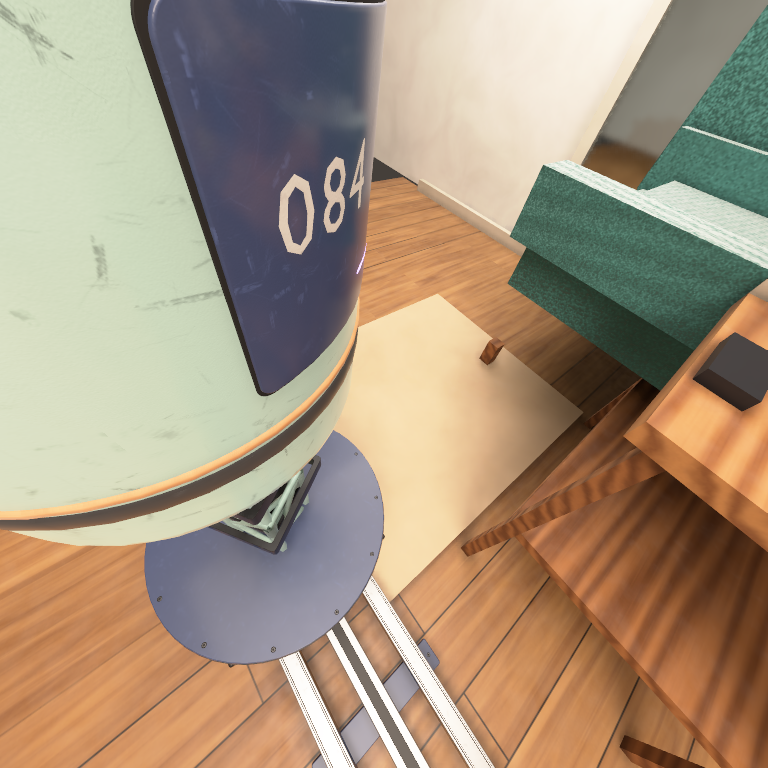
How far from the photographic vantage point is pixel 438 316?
154.6 cm

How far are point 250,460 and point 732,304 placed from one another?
0.897 meters

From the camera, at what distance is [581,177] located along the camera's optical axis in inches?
28.69

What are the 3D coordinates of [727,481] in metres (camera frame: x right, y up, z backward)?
(0.351, -0.100, -0.313)

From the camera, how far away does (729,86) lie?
3.459 feet

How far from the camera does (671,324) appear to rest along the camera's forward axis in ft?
2.263

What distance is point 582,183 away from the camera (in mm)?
706

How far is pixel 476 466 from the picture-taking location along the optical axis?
1.078 m

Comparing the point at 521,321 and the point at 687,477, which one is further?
the point at 521,321

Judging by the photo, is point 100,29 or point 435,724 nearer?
point 100,29

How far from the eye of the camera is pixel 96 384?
8.8 cm

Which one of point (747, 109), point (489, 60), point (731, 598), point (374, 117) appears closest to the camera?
point (374, 117)

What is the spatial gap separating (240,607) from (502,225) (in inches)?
97.59

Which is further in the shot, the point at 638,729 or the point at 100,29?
the point at 638,729

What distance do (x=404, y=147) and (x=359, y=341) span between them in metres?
2.130

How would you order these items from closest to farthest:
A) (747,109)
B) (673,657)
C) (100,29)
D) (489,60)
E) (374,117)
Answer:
(100,29), (374,117), (673,657), (747,109), (489,60)

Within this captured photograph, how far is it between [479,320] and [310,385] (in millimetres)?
1565

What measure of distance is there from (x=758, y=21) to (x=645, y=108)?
364 mm

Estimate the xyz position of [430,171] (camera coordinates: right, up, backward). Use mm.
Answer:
(370, 1689, -2437)

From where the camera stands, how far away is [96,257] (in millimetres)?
67

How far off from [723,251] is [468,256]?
4.963 feet

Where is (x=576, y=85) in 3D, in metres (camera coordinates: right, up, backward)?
(0.979, 1.518, -1.559)

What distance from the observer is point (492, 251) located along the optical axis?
6.766ft
